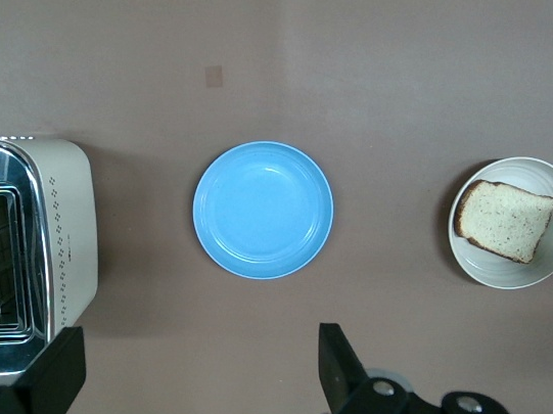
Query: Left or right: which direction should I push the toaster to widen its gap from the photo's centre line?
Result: Left.
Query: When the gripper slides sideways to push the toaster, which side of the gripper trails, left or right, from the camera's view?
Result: Right.
